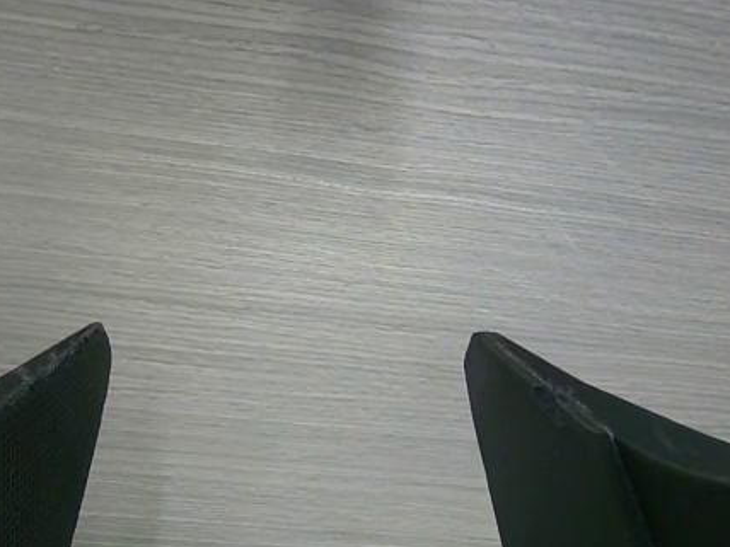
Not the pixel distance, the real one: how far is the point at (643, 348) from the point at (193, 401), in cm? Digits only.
21.0
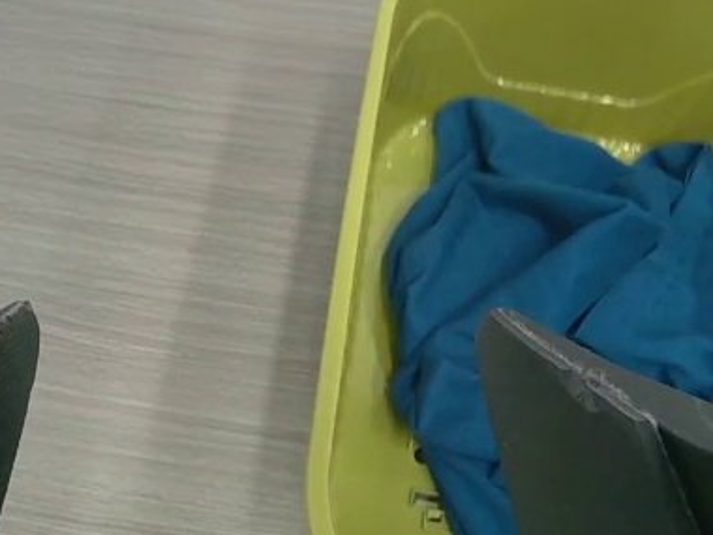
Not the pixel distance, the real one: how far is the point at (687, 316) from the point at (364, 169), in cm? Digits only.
24.1
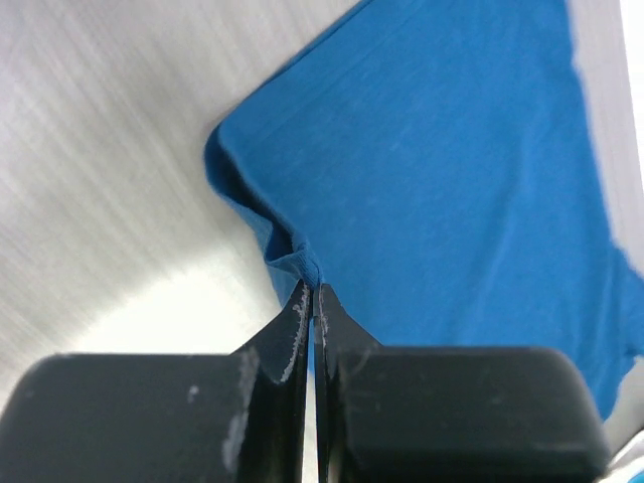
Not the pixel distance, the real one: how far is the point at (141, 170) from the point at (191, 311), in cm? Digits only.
9.3
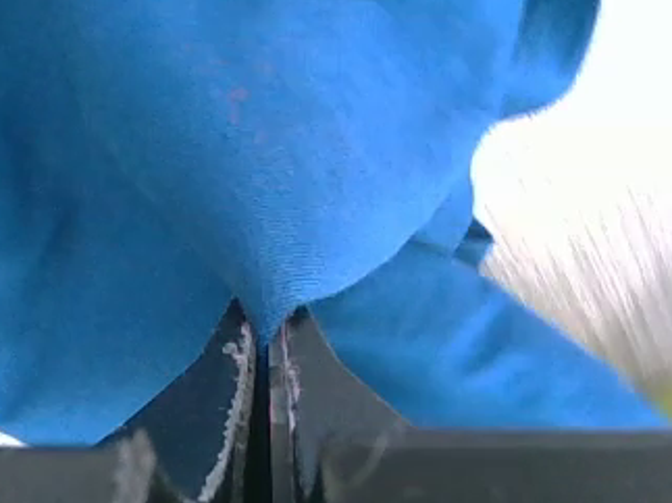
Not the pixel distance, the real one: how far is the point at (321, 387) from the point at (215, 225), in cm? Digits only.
8.2
